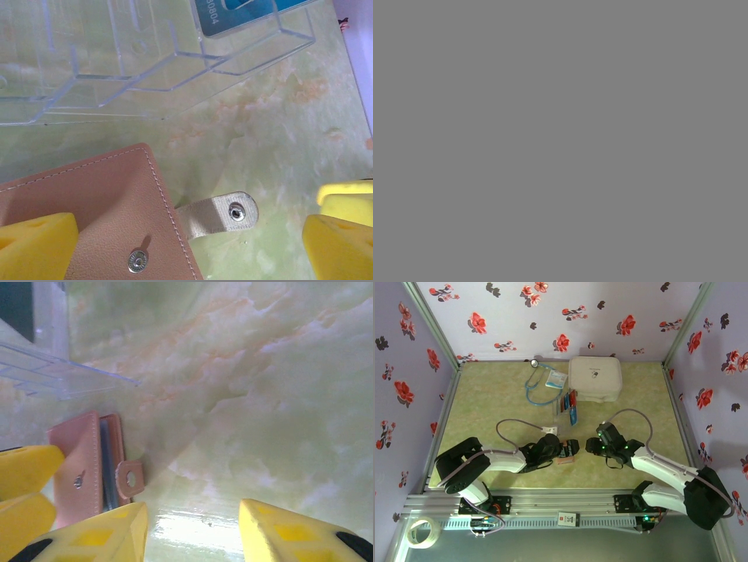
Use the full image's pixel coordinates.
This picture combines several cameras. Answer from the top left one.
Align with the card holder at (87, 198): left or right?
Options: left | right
left

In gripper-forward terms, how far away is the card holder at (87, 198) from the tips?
7 millimeters.

